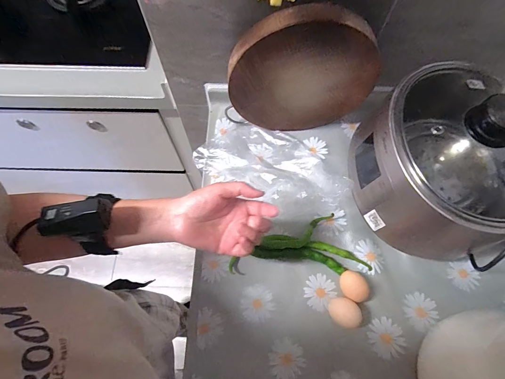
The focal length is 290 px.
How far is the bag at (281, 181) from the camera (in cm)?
56.6
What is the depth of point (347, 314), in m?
0.47
